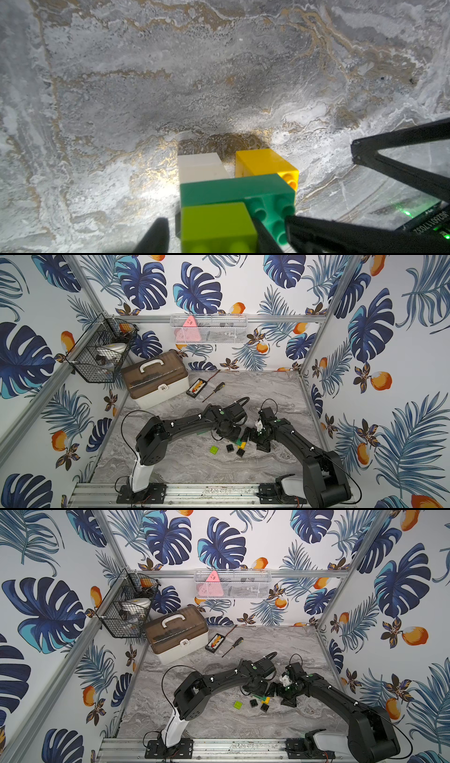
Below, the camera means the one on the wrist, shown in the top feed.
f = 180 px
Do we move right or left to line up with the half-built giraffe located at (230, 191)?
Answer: right
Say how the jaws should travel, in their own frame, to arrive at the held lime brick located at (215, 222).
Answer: 0.3 cm to the right / 2.1 cm up / 1.2 cm back
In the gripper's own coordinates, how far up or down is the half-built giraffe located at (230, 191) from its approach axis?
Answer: 1.8 cm up
